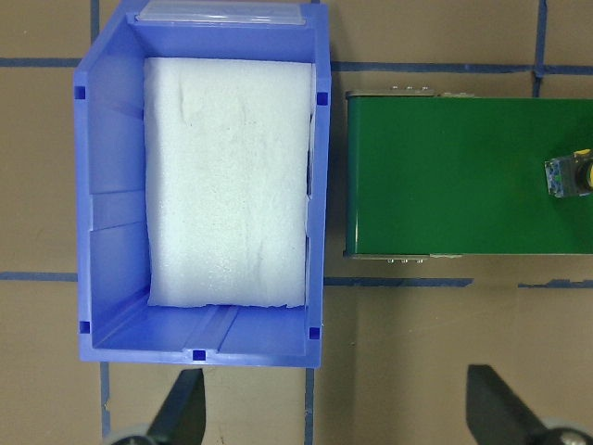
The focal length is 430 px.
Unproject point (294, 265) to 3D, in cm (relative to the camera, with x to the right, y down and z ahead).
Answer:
(-0.5, 4.4, 45.1)

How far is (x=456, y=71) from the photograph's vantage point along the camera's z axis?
46.4 centimetres

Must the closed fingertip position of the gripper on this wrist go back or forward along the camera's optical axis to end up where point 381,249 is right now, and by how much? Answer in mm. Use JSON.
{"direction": "forward", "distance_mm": 249}

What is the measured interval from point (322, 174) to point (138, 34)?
0.764ft

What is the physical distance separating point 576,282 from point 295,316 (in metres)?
0.324

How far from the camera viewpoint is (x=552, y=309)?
490mm

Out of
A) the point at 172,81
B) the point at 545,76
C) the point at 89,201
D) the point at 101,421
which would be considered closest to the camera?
the point at 89,201

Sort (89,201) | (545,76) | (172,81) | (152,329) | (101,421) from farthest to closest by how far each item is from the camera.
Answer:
(101,421) → (545,76) → (172,81) → (152,329) → (89,201)

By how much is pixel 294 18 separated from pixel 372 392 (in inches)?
16.10

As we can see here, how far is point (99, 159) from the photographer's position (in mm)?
357

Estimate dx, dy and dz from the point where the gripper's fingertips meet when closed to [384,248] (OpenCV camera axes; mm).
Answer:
(69, -34, 249)

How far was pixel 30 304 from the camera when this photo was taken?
490 mm

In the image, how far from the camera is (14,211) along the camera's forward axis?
1.576 ft

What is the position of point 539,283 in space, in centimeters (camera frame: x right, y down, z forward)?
(27.3, 6.7, 48.7)

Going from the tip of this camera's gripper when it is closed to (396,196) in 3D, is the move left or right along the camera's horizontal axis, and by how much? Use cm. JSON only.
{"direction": "right", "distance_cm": 7.9}

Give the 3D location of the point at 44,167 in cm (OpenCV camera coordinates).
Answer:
(-28.2, -6.3, 47.5)

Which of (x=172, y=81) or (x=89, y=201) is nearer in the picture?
(x=89, y=201)

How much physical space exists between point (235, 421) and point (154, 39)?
0.424 meters

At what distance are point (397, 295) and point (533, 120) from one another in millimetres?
224

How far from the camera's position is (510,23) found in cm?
45.9

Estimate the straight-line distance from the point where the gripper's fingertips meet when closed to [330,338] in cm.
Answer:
34.1

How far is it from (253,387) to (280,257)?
0.546 feet

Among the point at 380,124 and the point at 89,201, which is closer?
the point at 89,201

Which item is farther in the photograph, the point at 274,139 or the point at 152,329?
the point at 274,139

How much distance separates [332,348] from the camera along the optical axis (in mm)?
493

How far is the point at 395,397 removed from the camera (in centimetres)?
49.9

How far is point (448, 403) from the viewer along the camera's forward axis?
0.500 metres
